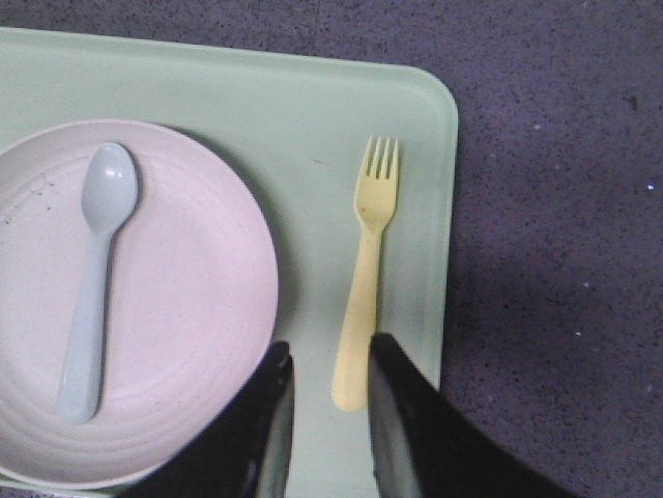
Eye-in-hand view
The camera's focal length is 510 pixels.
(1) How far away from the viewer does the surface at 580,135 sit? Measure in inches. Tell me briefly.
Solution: The estimated depth of the surface at 580,135 from the camera is 12.7 in.
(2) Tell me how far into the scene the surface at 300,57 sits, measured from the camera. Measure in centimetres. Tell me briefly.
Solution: Seen from the camera, the surface at 300,57 lies at a depth of 32.0 cm.
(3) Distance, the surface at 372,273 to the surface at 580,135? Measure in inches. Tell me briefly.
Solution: Measured point to point, the surface at 372,273 and the surface at 580,135 are 6.3 in apart.
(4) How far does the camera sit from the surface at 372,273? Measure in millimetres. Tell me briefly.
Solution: From the viewpoint of this photo, the surface at 372,273 is 294 mm away.
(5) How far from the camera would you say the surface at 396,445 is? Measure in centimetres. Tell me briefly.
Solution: The estimated depth of the surface at 396,445 from the camera is 7.8 cm.
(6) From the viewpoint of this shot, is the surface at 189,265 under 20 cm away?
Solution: No.
